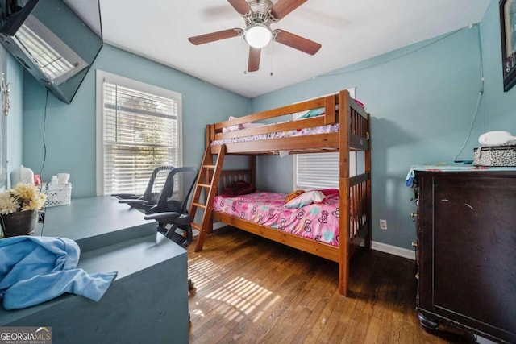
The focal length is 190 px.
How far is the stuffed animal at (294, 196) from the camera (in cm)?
261.6
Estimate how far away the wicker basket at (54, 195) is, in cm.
172.0
